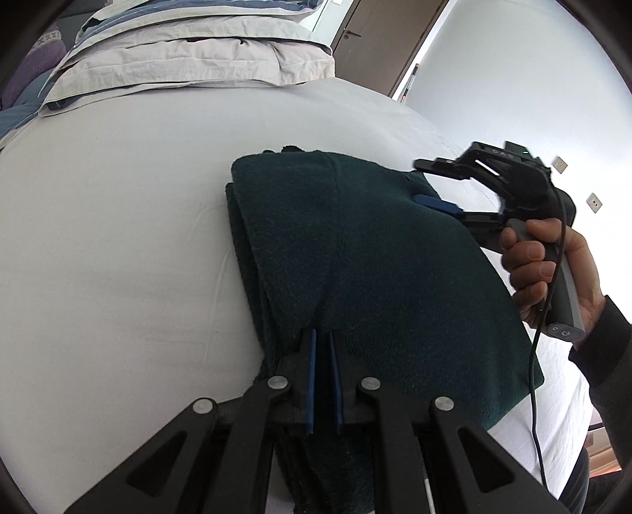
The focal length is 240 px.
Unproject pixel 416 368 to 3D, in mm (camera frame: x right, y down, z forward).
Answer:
(59, 57, 126)

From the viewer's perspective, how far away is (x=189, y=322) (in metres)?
0.117

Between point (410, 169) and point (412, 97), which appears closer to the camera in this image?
point (410, 169)

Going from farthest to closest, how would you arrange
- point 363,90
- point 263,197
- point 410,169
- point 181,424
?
point 363,90, point 410,169, point 263,197, point 181,424

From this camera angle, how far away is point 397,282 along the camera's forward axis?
0.152m

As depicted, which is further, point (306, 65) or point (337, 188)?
point (306, 65)

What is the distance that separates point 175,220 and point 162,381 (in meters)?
0.110

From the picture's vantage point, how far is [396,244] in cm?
17.0

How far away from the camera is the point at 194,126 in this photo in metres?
0.234

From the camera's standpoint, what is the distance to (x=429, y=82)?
1607 mm

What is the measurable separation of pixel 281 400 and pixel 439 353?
11.0 centimetres

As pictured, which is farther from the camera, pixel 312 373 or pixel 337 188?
pixel 337 188

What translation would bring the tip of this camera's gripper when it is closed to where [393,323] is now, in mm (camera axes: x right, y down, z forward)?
(46, -4, 7)

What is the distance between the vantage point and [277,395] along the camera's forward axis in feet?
0.237

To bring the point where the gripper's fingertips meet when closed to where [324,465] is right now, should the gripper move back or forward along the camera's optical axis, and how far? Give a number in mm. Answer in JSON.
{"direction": "back", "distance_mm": 38}

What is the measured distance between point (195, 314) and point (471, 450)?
5.50 inches

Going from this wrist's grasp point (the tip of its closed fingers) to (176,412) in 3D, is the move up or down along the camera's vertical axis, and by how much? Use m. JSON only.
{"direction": "down", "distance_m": 0.033}

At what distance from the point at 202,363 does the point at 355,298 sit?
0.091 metres

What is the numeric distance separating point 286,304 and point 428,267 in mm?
110

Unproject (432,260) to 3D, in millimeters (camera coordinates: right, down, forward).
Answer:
(89, -8, 171)

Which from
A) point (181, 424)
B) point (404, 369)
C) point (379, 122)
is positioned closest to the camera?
point (181, 424)

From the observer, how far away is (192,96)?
0.297 meters

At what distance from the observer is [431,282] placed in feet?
0.527

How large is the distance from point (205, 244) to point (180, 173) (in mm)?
91

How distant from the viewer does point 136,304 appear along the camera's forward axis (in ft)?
0.359

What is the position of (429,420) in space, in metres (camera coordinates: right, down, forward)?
(0.038, 0.051, 0.065)

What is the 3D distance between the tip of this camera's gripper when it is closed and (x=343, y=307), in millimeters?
21
